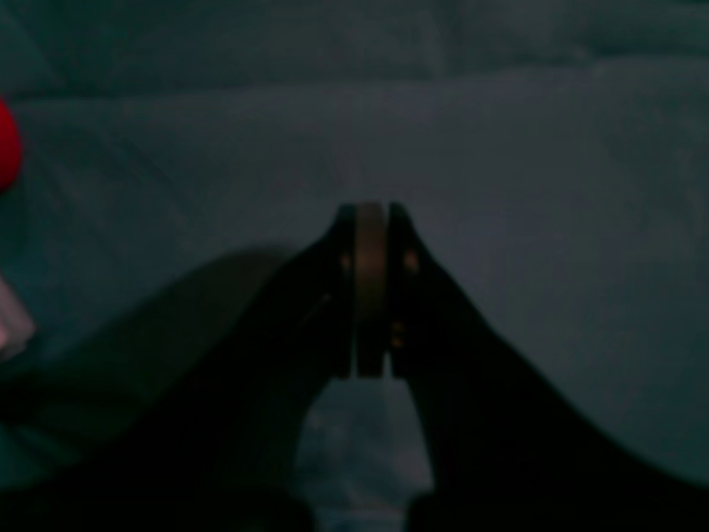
Prompt: Is point column 118, row 403 nearer to the camera than point column 517, row 250, or the other way round?
[A] point column 118, row 403
[B] point column 517, row 250
Response: [B]

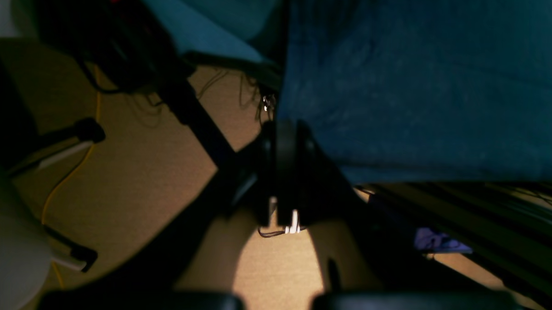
Prompt: Is point column 103, row 238 nearer to the camera than point column 217, row 25, or the other way round?
[A] point column 103, row 238
[B] point column 217, row 25
Response: [B]

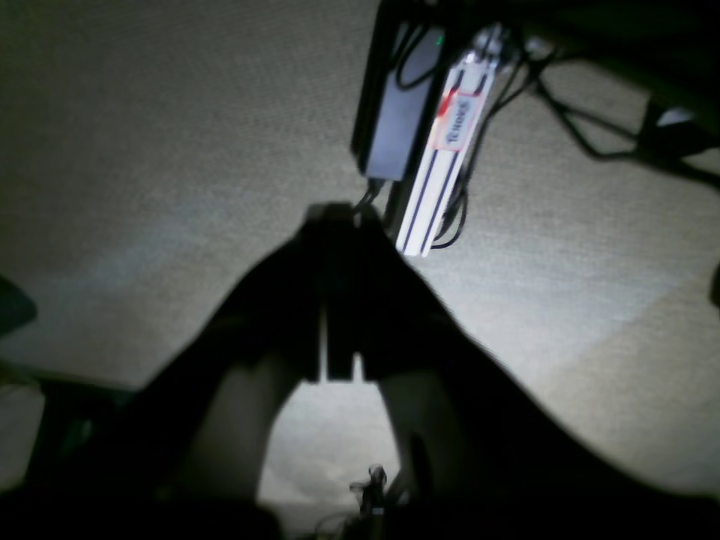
Prompt: Is point column 73, row 304 nearer to the camera than point column 235, row 186, or the other way round?
[A] point column 73, row 304
[B] point column 235, row 186
Response: [B]

